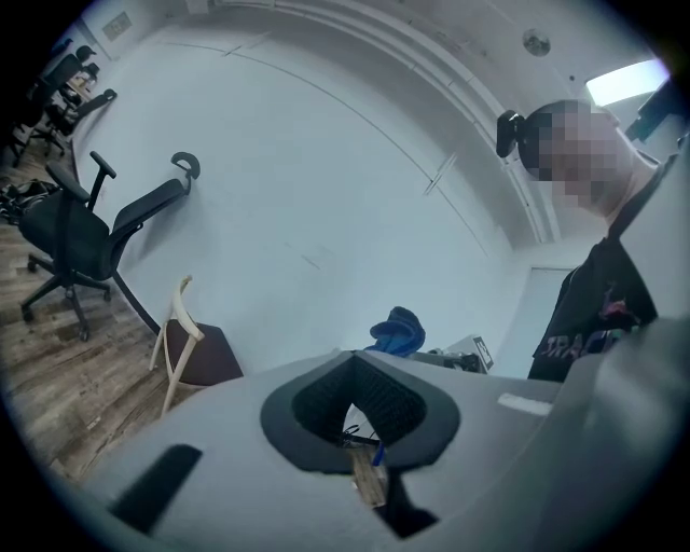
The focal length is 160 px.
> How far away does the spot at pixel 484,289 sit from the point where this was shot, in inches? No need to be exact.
About 54 in.
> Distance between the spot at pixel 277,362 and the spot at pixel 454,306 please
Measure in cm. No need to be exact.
About 144 cm.
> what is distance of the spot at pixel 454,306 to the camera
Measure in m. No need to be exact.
About 1.26 m.
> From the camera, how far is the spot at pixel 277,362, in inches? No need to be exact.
About 36 in.
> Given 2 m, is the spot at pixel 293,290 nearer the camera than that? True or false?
True.
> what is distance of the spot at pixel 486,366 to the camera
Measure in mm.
About 177 mm.
